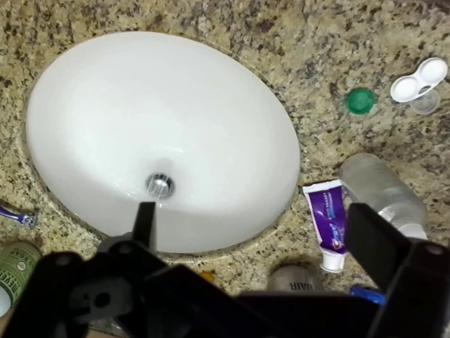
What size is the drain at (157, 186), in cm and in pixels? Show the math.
Actual size: about 4.4 cm
Edge pixels: (146, 186), (174, 186)
Apparent size = 174 - 146 = 28 px
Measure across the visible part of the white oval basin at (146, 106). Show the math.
Actual size: about 40.9 cm
Edge pixels: (29, 101), (296, 181)
Apparent size = sqrt((296 - 29)^2 + (181 - 101)^2) = 279 px
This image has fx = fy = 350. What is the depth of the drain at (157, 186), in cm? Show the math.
Distance = focal length * actual size / apparent size = 350 * 4.4 / 28 = 55.0 cm
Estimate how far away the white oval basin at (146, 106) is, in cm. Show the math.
Distance = focal length * actual size / apparent size = 350 * 40.9 / 279 = 51.3 cm
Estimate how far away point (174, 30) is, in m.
0.438
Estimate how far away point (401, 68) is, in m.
0.420
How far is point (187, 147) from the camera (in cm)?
50.5
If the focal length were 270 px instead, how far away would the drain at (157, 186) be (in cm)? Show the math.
Distance = focal length * actual size / apparent size = 270 * 4.4 / 28 = 42.4 cm
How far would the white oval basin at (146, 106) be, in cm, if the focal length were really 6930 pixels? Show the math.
Distance = focal length * actual size / apparent size = 6930 * 40.9 / 279 = 1015.9 cm
